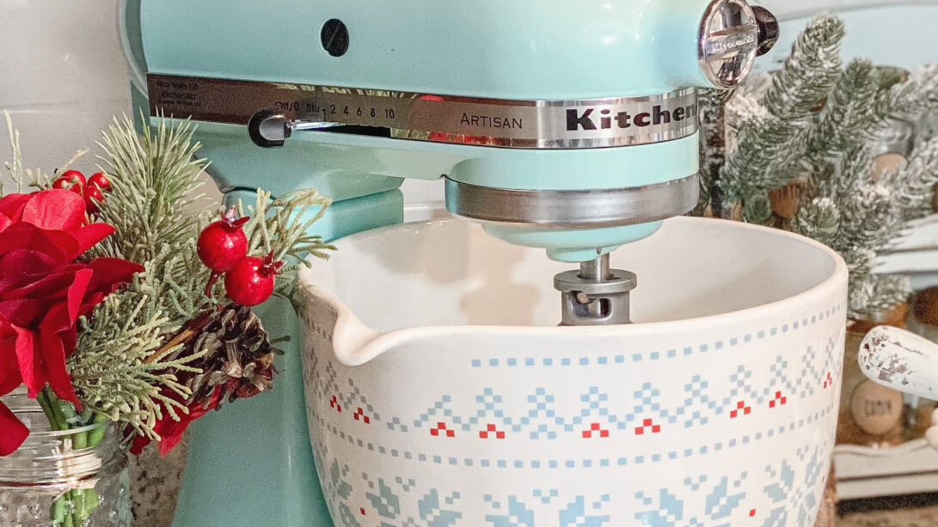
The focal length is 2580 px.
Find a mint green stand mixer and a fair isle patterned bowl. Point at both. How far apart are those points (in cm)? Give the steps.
Mint green stand mixer: at (517, 155), depth ≈ 100.3 cm
Fair isle patterned bowl: at (573, 452), depth ≈ 98.5 cm
Difference across the image ≈ 11.7 cm
Depth difference = 100.3 − 98.5 = 1.8 cm
Straight-line distance = √(difference across the image² + depth difference²) = √(11.7² + 1.8²) = 11.8 cm
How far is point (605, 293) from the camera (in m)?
1.07
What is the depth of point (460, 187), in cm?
103.2
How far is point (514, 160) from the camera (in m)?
1.00
